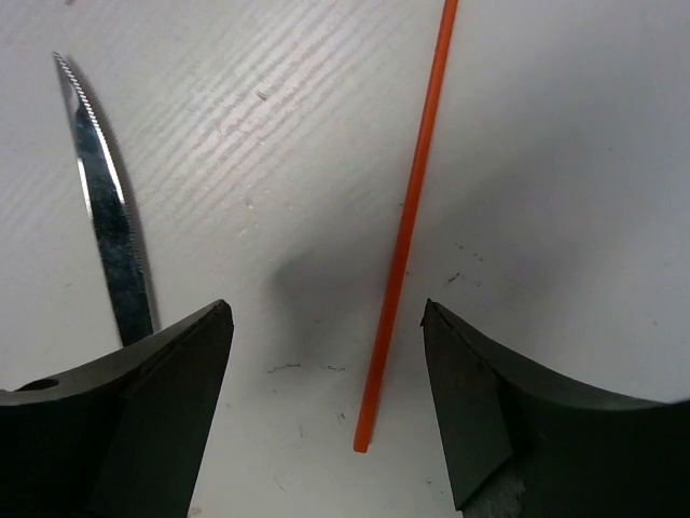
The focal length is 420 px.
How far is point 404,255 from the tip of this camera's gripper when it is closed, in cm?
4.2

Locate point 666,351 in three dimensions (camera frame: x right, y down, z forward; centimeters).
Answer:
(13.9, 3.7, 18.0)

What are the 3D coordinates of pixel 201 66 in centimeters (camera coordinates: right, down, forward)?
(-5.2, -7.2, 15.1)

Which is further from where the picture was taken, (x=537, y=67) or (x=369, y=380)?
(x=369, y=380)

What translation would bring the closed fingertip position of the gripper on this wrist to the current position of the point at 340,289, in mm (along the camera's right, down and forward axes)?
(4, -6, 27)

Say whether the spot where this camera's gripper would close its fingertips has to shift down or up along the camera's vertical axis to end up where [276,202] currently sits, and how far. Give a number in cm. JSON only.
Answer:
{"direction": "up", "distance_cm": 4.1}

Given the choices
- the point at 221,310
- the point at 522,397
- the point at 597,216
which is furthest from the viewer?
the point at 597,216

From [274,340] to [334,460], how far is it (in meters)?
0.070

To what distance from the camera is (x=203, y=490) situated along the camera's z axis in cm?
21.5

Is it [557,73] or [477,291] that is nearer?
[557,73]

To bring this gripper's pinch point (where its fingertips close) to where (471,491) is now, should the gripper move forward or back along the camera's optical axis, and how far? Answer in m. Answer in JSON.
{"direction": "back", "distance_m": 0.056}

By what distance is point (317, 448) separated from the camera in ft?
0.668

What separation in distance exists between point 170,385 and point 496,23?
0.496 ft

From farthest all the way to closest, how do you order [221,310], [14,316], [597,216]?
[14,316], [597,216], [221,310]

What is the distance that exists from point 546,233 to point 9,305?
0.758 ft

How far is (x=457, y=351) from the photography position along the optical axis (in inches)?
4.14

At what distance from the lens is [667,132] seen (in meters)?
0.152

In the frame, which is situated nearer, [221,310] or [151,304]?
[221,310]

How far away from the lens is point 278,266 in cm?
17.4

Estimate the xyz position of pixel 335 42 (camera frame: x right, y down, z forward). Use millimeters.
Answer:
(-3, -78, 147)

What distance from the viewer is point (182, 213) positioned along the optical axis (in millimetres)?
169

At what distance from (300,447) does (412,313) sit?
8.8 centimetres

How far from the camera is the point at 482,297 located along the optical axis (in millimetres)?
175

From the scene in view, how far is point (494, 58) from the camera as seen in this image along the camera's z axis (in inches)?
5.78

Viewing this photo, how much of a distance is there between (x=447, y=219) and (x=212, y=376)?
0.337 ft

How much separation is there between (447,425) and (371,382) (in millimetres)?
76

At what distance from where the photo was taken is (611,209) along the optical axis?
162 mm
